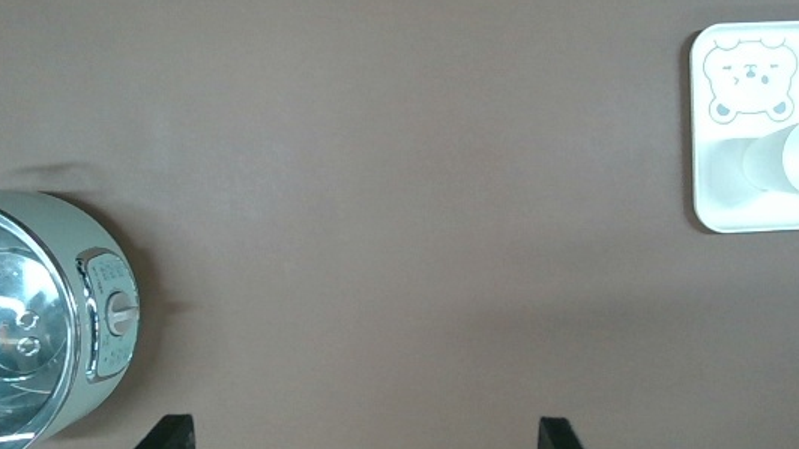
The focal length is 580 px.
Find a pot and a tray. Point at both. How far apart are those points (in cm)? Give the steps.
Pot: pixel (8, 341), depth ≈ 55.4 cm
Tray: pixel (759, 201), depth ≈ 62.4 cm
Offset across the image ≈ 77.6 cm
Depth offset = 62.4 - 55.4 = 7.0 cm
Straight-line distance = sqrt(offset across the image^2 + depth offset^2) = sqrt(77.6^2 + 7.0^2) = 77.9 cm
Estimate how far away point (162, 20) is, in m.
0.610
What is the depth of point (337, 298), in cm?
62.3
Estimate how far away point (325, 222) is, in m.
0.620
